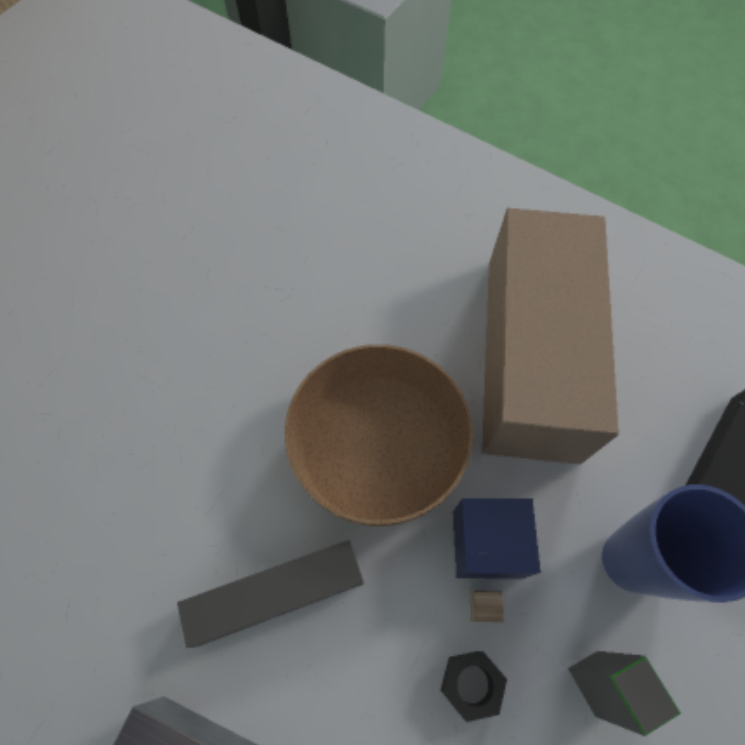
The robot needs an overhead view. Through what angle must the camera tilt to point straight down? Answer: 24°
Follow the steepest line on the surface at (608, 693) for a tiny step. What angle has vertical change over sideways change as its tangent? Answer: 90°
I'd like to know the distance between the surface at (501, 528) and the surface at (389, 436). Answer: 10 centimeters
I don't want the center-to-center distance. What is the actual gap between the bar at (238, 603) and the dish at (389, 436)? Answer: 1 centimeter
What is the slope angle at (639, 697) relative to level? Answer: 0°
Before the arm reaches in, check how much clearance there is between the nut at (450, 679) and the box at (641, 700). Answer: 4 centimeters
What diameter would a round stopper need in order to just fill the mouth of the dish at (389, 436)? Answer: 11 centimeters
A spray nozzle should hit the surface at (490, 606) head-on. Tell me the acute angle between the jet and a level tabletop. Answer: 90°
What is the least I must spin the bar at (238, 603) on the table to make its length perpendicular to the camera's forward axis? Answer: 20°
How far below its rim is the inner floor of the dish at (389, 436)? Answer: 4 centimeters
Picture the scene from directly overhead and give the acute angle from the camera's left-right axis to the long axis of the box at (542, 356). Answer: 84°
